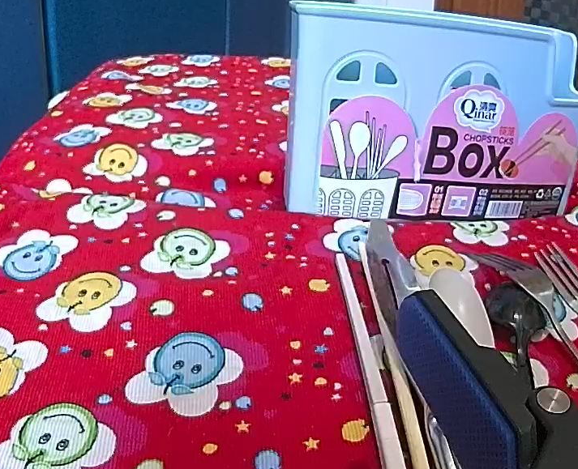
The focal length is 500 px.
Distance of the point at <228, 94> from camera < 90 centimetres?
Yes.
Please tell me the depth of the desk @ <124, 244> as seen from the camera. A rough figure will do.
23 centimetres.
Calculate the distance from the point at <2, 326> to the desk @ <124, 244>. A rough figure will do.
8 centimetres.
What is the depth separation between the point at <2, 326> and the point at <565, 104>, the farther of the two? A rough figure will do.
8 centimetres.
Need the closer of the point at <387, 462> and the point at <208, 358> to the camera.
The point at <387, 462>.
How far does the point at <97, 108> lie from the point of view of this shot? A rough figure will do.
37 centimetres.
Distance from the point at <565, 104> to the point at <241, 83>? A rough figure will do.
30 centimetres.
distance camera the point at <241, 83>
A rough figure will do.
46 centimetres.
